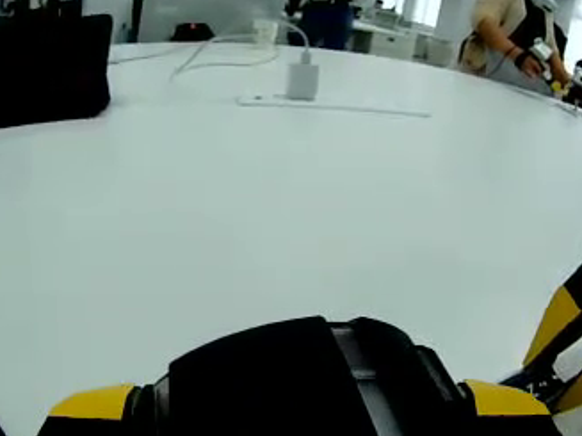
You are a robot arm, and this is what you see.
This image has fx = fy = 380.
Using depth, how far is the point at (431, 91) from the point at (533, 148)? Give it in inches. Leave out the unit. 11.6
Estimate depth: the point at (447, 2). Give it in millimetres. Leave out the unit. 5055
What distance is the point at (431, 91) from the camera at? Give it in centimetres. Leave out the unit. 75.8
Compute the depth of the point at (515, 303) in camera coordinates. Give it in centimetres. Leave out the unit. 21.5
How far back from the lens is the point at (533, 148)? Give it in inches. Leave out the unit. 21.0
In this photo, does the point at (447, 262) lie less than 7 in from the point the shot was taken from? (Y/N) N
